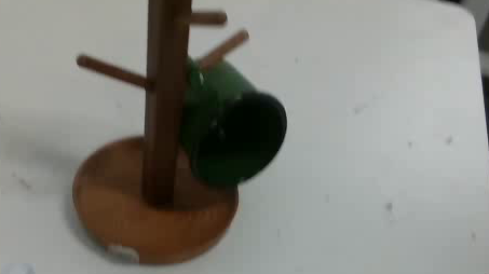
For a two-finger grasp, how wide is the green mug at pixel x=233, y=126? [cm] 9.0 centimetres.
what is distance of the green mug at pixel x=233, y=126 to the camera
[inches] 22.3 inches.
